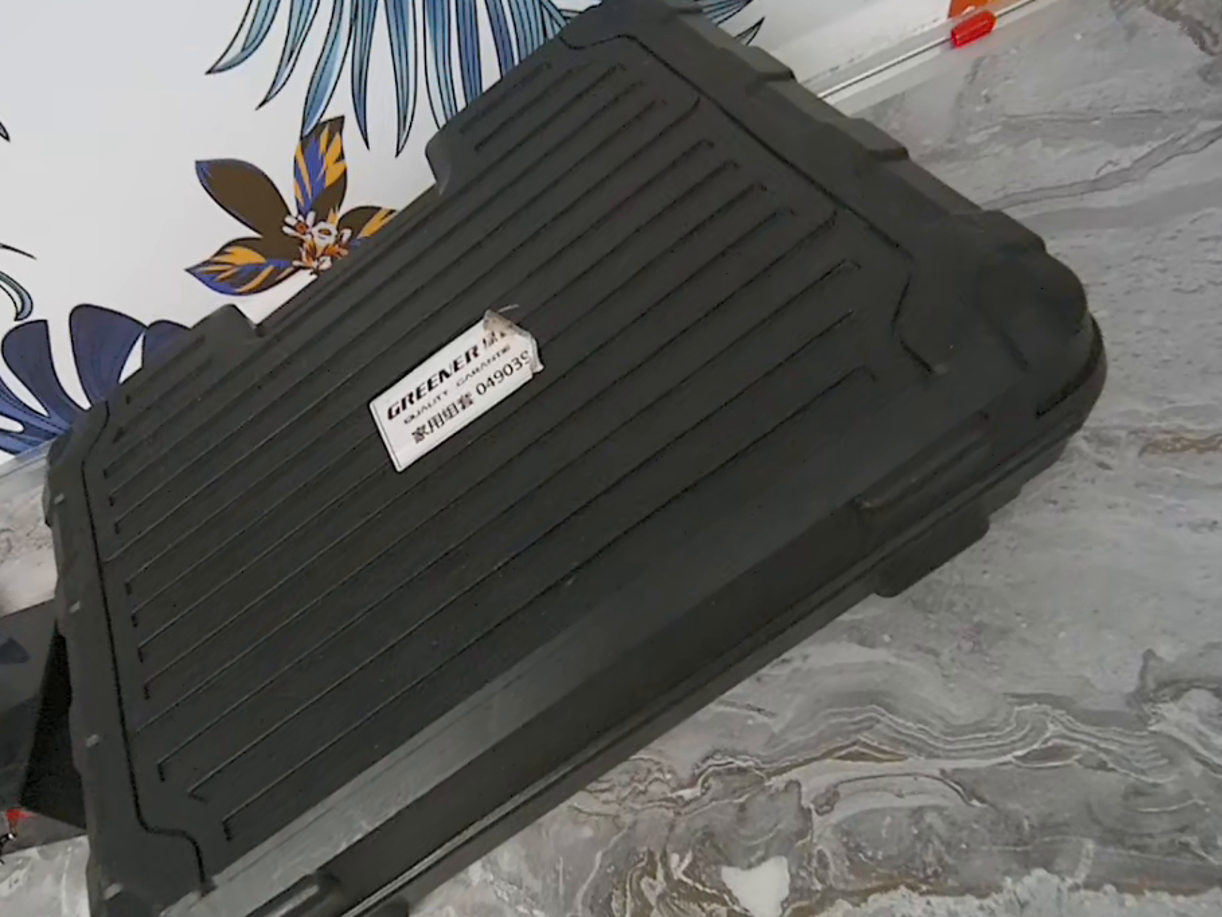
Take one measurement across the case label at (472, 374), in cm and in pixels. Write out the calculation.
Actual size ~ 6.6 cm
Opposite edges: (385, 441), (528, 332)
Size in the image = sqrt((528 - 385)**2 + (441 - 332)**2) = 180 px
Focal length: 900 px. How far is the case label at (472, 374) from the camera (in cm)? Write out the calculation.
Depth = focal length * actual size / size in the image = 900 * 6.6 / 180 = 33.0 cm
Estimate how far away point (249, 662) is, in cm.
32.3
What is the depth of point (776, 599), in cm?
27.4
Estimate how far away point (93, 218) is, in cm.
49.7
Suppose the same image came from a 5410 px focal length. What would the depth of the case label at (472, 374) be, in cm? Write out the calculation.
Depth = focal length * actual size / size in the image = 5410 * 6.6 / 180 = 198.4 cm
